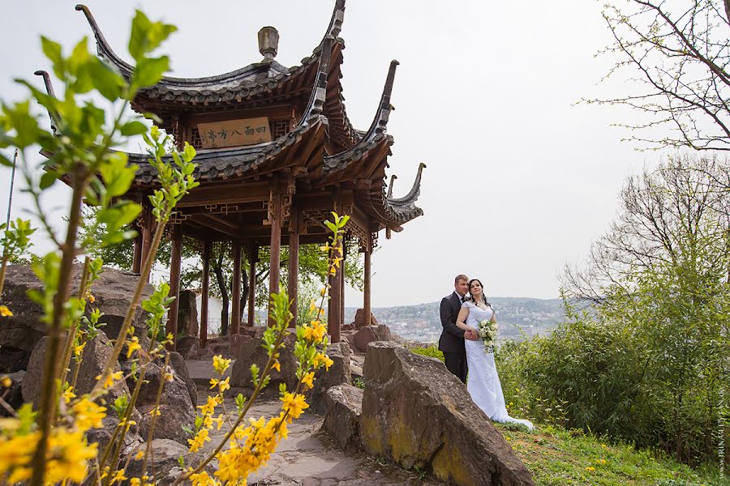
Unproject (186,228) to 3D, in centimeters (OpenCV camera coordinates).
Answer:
(-419, -35, 1084)

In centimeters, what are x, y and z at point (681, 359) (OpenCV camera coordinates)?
(412, 151, 600)

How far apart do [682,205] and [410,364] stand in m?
17.6

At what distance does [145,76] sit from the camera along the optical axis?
63cm

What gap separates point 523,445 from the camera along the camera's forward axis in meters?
4.63

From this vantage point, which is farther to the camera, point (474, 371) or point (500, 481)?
point (474, 371)

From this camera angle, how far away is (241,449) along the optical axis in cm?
135

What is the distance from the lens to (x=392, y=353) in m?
4.04

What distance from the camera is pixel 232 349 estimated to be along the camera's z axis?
8977mm

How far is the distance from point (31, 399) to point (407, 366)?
118 inches

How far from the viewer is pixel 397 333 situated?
48.8 ft

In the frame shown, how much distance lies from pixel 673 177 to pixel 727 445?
13.0 metres

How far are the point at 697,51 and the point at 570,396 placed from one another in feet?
15.7

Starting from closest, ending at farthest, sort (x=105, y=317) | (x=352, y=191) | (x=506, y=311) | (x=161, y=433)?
(x=161, y=433), (x=105, y=317), (x=352, y=191), (x=506, y=311)

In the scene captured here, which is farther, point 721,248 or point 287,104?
point 287,104

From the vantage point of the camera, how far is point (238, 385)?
6469 millimetres

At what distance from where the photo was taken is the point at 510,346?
346 inches

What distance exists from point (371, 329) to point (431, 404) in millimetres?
7295

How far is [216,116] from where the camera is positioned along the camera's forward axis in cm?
930

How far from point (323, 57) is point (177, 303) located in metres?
5.43

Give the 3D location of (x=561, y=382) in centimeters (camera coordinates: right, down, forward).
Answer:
(294, 209, 690)

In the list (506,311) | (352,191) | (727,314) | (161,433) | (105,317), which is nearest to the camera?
(161,433)

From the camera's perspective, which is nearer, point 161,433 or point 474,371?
point 161,433
